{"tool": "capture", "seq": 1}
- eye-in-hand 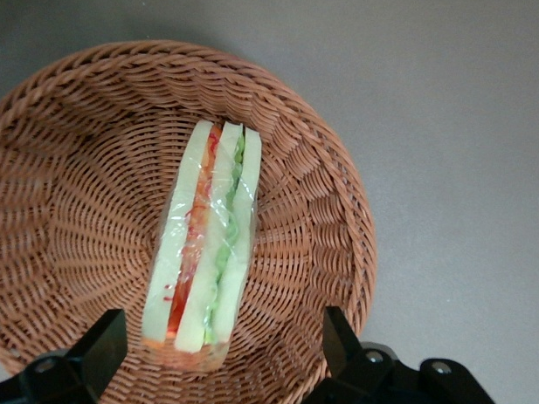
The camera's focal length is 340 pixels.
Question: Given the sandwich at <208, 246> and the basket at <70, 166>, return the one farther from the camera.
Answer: basket

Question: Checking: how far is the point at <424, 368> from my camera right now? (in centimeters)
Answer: 10.3

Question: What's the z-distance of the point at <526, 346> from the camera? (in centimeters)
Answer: 29.0

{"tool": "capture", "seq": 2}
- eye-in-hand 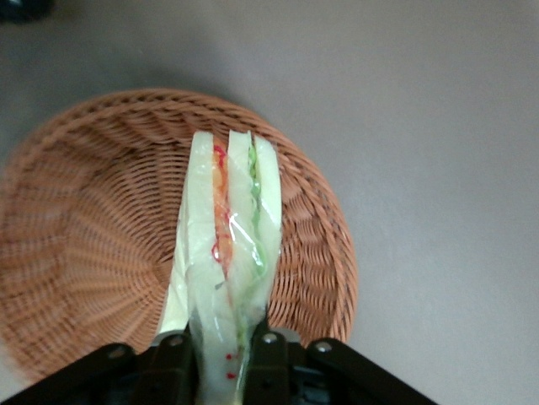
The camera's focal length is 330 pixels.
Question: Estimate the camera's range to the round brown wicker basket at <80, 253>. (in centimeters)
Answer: 28.9

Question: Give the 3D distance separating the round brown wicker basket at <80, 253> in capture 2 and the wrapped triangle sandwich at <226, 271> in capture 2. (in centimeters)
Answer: 22.2

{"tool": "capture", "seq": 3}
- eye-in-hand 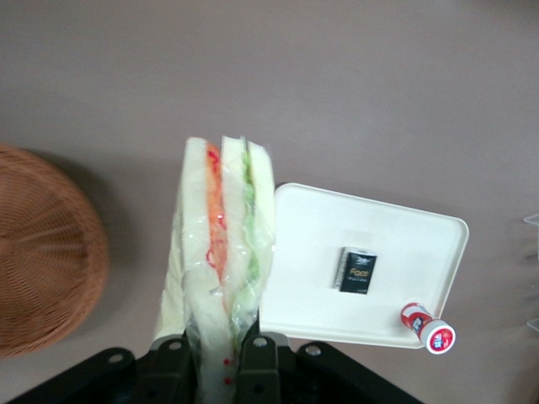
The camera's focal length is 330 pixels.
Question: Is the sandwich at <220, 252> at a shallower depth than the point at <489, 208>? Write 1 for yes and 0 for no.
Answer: 1

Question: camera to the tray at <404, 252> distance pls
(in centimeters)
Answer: 58.3

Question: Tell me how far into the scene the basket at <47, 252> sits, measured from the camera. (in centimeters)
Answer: 46.7

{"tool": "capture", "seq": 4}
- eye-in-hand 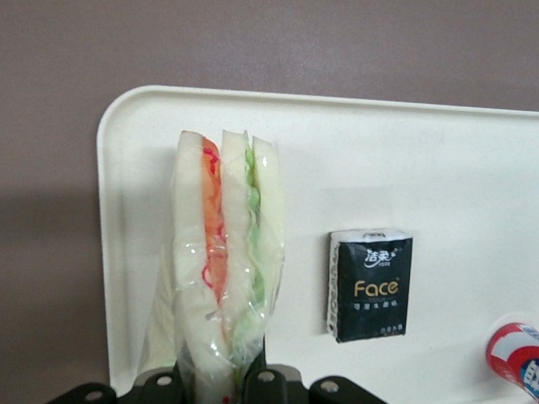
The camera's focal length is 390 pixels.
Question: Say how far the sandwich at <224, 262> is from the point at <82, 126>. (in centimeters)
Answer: 16.0

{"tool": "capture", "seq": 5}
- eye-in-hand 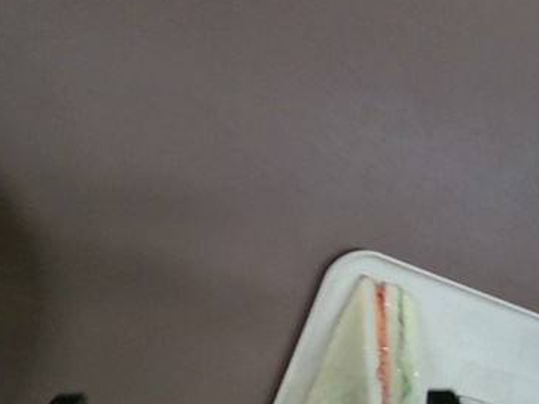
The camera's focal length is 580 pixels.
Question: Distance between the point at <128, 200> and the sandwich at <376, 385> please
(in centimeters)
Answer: 24.2

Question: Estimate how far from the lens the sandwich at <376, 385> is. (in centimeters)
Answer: 46.0

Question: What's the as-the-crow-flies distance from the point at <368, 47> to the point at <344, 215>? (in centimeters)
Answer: 13.3

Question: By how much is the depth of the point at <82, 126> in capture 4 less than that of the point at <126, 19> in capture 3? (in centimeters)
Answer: 19.9

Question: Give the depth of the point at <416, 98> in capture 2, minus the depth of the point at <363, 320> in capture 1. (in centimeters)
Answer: 4.5

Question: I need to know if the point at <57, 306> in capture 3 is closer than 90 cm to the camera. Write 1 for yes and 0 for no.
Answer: 1

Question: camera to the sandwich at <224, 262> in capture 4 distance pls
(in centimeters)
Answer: 13.0

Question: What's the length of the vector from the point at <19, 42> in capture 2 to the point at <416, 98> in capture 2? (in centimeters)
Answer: 34.6

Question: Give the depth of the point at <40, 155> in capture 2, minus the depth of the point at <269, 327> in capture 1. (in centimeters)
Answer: -4.5

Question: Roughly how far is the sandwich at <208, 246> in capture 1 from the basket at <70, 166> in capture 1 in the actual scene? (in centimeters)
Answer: 14.1

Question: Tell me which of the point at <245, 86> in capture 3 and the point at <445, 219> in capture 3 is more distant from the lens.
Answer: point at <445, 219> in capture 3

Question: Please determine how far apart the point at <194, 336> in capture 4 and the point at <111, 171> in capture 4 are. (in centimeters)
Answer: 15.7

